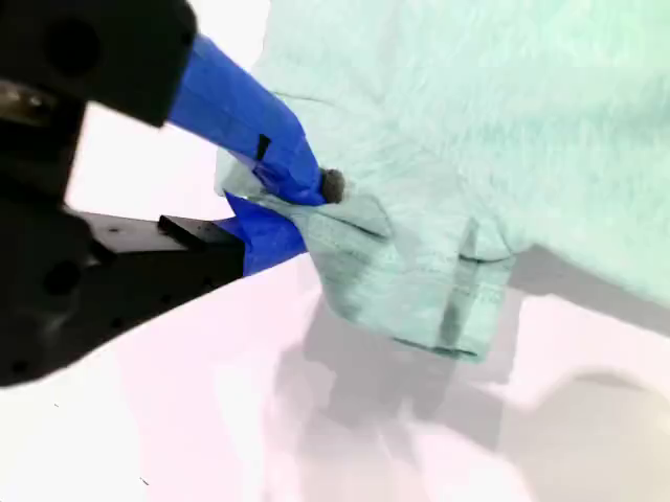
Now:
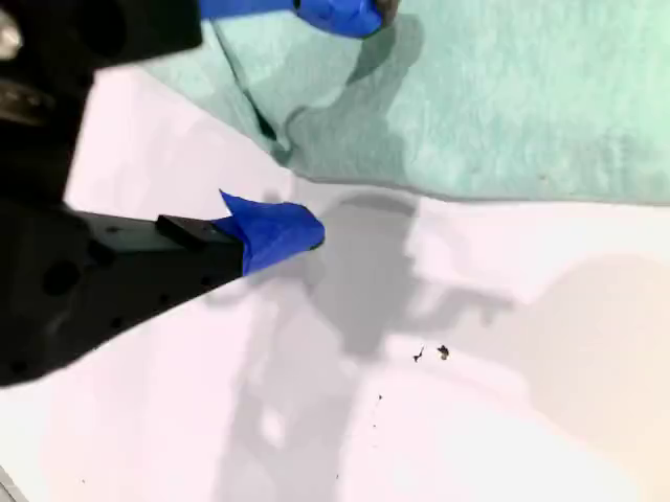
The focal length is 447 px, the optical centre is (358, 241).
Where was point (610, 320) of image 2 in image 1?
out of view
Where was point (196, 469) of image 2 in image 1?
out of view
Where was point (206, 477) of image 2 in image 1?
out of view
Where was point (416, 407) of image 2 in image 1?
out of view
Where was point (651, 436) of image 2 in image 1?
out of view
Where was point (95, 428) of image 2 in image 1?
out of view
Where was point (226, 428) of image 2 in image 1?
out of view
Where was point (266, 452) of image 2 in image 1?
out of view
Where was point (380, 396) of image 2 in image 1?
out of view
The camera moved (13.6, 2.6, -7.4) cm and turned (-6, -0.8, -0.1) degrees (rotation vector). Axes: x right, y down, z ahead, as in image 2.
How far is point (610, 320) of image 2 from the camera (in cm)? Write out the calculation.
In image 1: out of view, so can't triangulate
Estimated depth ≈ 8.1 cm
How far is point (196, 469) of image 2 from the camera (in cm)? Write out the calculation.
In image 1: out of view, so can't triangulate
Estimated depth ≈ 17.0 cm
